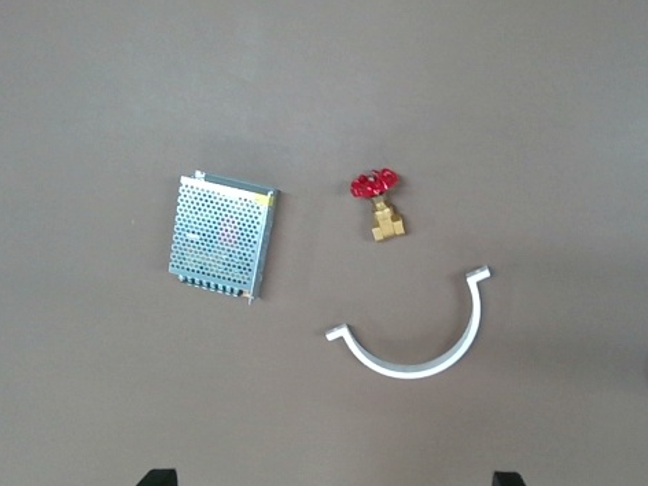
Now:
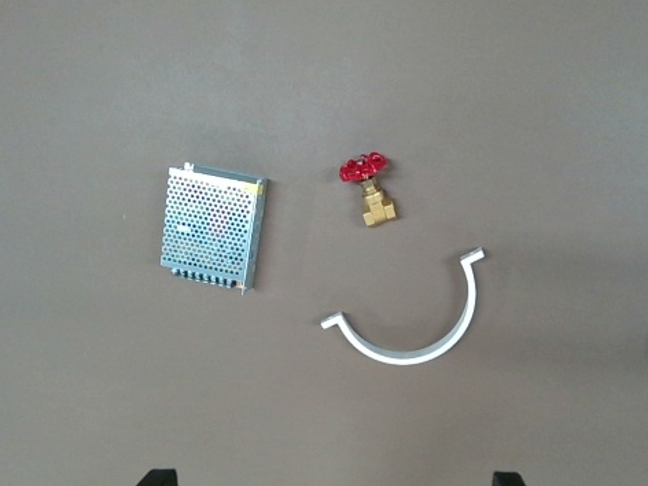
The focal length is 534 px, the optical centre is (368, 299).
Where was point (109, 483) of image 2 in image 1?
[107, 485]
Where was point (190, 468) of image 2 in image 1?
[188, 472]
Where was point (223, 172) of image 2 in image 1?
[234, 182]
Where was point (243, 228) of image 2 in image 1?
[253, 239]
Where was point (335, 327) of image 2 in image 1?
[340, 339]
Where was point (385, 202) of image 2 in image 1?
[394, 218]
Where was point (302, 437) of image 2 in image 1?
[302, 445]
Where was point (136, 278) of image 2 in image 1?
[143, 282]
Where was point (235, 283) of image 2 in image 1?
[242, 292]
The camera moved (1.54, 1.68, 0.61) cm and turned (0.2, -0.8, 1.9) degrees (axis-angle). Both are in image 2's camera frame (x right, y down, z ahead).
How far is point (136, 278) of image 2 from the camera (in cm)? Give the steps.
Match in image 1: (143, 282)
Lens distortion: small
With the camera's turn undone = (143, 282) rotated by (-0.2, 0.8, -1.9) degrees = (151, 291)
Parallax in x = 151 - 136 = 15 px
Pixels from centre = 151 - 368 = -217 px
Depth = (focal length * move right - pixels from centre * move ahead) / parallax = (534 * 1.54 - (-217) * 0.61) / 15 = (822.36 - (-132.37)) / 15 = 954.73 / 15 = 63.6 cm
